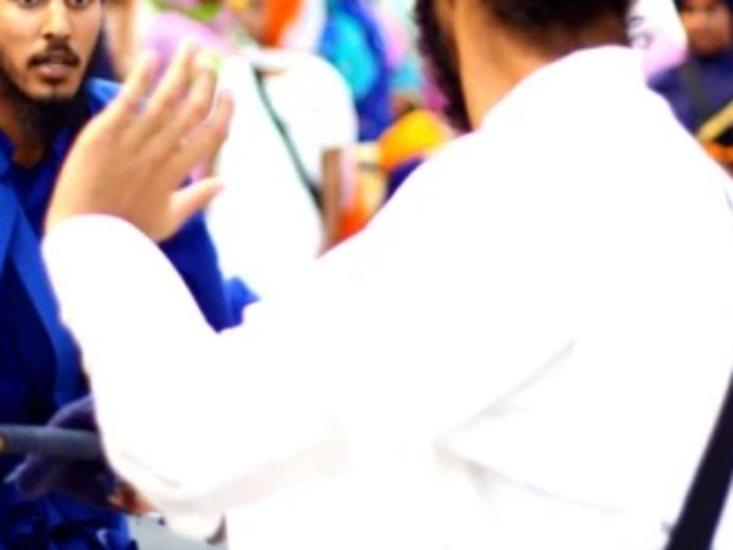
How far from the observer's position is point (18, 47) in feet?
15.7

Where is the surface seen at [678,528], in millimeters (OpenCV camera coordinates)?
(268, 218, 2777)

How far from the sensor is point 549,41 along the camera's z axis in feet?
9.62

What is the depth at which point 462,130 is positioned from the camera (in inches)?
126

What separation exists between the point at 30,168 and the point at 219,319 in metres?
0.37

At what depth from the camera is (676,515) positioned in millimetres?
2782

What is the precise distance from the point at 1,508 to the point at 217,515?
1834 millimetres

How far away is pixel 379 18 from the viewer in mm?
14082

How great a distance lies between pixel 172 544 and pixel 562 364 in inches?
279

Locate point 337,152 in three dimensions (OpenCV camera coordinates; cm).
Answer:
(-10, -43, 1133)

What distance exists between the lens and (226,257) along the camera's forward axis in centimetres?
1108

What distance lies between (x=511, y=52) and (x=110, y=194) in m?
0.39

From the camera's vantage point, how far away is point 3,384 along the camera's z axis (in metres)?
4.65

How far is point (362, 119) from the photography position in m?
13.8

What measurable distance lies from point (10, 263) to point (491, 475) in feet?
6.45

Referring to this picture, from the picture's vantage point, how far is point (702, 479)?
109 inches

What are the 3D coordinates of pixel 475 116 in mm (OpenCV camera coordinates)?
(102, -148, 2999)
